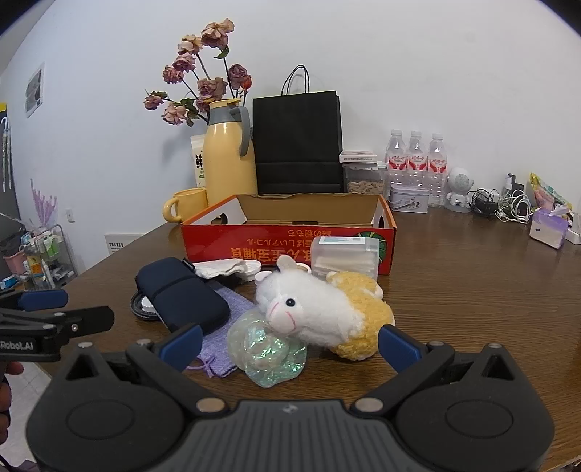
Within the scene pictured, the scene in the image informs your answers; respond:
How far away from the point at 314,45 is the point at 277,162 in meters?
0.416

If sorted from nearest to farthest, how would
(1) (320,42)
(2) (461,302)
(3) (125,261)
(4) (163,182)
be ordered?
(2) (461,302)
(3) (125,261)
(1) (320,42)
(4) (163,182)

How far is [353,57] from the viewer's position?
2.066ft

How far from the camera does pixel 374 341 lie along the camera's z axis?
20.6 centimetres

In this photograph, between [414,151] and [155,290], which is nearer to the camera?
[155,290]

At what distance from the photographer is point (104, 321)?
158mm

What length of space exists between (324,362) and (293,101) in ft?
2.229

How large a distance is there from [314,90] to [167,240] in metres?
0.613

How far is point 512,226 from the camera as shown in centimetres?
56.2

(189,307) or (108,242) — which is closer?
(189,307)

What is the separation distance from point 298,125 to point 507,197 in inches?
26.20

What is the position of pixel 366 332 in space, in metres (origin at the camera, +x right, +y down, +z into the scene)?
(0.059, 0.056, 0.204)

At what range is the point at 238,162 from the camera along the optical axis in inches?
24.82

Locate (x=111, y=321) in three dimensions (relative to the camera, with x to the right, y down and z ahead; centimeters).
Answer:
(-13.3, 4.4, 16.4)

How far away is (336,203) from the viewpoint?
562mm

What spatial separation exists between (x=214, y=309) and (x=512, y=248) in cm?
58.1

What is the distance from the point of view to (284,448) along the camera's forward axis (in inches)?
1.66

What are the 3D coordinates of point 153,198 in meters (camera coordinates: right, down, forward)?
(-0.596, -0.275, 1.034)

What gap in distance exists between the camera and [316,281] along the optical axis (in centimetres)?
21.7

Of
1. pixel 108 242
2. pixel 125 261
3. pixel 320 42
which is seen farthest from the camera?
pixel 108 242

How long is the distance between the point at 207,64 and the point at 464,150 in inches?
35.96

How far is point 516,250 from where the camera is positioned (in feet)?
1.390

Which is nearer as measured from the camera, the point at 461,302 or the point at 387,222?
the point at 461,302
